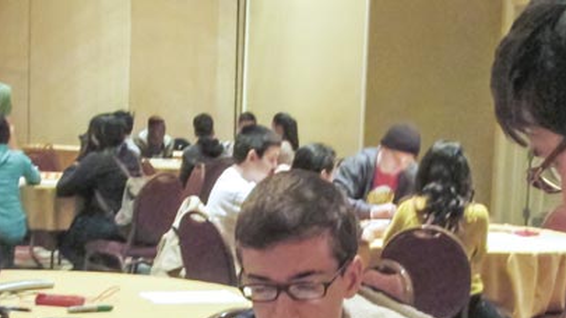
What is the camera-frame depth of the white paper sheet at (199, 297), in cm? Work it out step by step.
Opposite edges: (141, 297), (243, 297)
True span parallel to the image plane: about 35.0 cm
Apparent span = 243 - 141 = 102 px
Focal length: about 1240 px
Depth = focal length * true span / apparent span = 1240 * 35.0 / 102 = 425.5 cm
